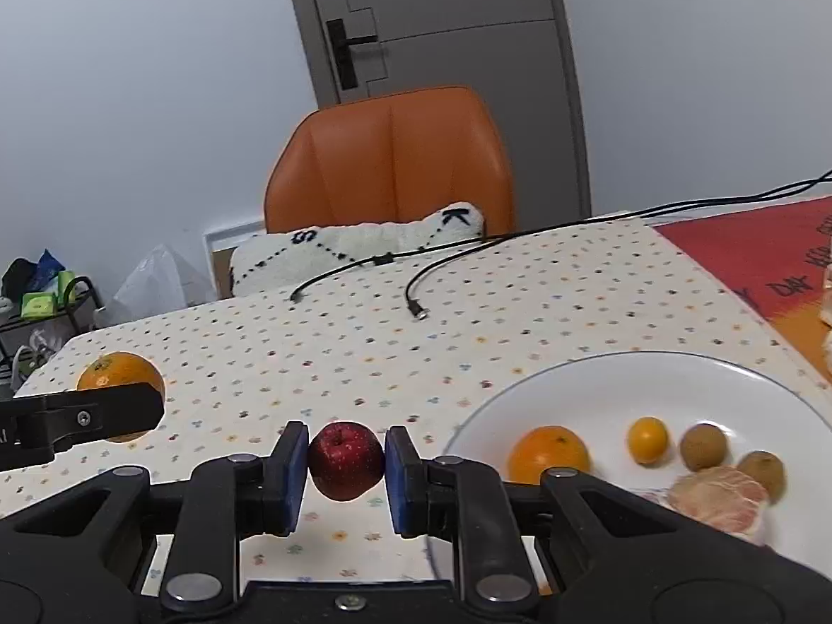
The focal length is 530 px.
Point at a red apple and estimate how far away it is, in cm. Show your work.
Location: (346, 458)
Edges: (331, 422), (359, 496)
Size in the image = √((359 − 331)² + (496 − 422)²) = 79 px
Actual size ≈ 1.9 cm
Distance from the camera = focal length × actual size / size in the image = 530 × 1.9 / 79 = 12.7 cm
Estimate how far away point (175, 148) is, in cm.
169.9
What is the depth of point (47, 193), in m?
1.739
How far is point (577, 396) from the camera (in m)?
0.274
